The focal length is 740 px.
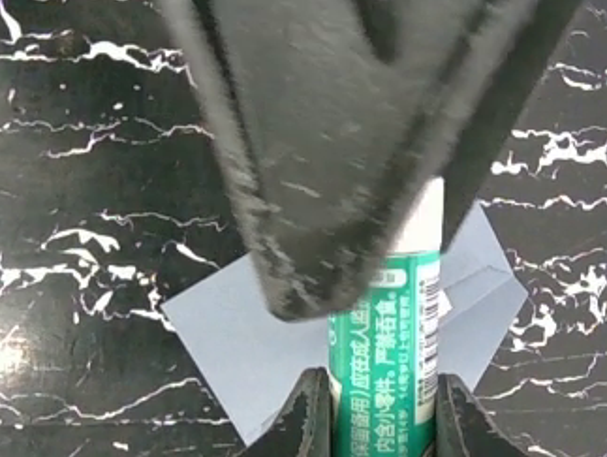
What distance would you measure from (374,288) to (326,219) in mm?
44

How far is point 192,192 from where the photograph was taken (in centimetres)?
44.8

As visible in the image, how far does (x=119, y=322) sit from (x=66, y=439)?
70 millimetres

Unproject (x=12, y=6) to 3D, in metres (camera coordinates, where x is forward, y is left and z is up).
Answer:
(0.424, 0.154, 0.118)

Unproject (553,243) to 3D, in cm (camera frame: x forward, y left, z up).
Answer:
(52.8, -18.5, -1.1)

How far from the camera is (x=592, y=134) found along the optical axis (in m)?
0.544

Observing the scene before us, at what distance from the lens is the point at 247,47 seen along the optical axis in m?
0.075

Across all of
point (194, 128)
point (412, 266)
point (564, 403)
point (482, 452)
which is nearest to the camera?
point (482, 452)

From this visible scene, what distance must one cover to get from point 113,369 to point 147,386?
0.021 metres

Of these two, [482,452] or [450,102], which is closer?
[450,102]

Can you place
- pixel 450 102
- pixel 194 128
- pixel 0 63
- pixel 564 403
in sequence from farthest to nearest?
pixel 564 403 > pixel 194 128 > pixel 0 63 > pixel 450 102

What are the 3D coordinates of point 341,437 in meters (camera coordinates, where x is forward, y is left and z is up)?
(0.104, -0.005, -0.030)

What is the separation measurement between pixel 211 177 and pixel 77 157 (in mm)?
74

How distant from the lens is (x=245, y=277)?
1.477 ft

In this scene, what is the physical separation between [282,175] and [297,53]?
0.040ft

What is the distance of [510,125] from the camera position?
156 millimetres

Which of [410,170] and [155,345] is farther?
[155,345]

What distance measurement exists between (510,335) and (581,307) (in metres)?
0.068

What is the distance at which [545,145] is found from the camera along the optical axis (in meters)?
0.529

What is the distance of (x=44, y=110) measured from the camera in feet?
1.396

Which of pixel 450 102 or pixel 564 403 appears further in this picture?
pixel 564 403

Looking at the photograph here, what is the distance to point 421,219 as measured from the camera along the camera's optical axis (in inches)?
4.67

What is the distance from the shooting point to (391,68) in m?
0.070
